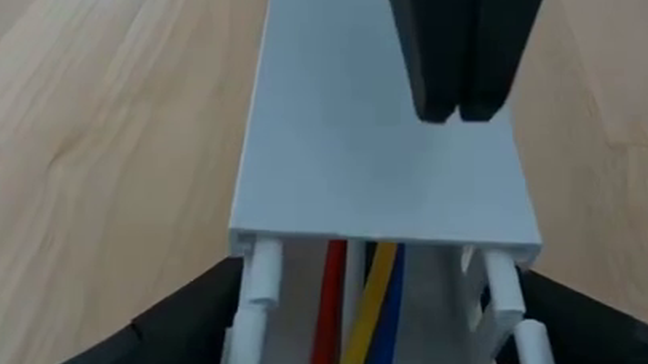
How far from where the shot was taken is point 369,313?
11.7cm

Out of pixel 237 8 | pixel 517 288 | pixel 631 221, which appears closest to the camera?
pixel 517 288

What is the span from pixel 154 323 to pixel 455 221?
52mm

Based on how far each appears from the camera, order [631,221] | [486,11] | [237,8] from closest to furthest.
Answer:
[486,11]
[631,221]
[237,8]

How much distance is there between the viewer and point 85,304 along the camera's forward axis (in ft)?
0.418

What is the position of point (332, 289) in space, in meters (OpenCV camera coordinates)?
(0.002, 0.026, 0.127)

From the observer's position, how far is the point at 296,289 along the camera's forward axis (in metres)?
0.133

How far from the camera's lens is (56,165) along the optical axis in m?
0.155

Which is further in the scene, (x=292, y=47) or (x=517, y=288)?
(x=292, y=47)

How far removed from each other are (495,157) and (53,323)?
10.9 cm

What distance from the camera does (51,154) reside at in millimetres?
157

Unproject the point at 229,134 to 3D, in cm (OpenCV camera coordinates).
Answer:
(-3.0, -1.5, 16.6)

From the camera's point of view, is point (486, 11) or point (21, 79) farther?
point (21, 79)

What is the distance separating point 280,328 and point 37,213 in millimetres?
77

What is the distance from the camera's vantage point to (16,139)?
16.0cm

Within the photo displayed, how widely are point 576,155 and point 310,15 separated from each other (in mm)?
101

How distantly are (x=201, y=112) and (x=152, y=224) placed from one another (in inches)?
1.81

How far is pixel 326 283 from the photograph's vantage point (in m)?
0.129

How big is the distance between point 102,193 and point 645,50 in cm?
21.0

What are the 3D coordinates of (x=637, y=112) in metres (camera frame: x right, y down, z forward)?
(0.112, -0.025, 0.183)

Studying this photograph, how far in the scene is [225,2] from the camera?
0.700 feet

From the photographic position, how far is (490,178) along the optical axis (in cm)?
9.7

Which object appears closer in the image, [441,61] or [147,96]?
[441,61]
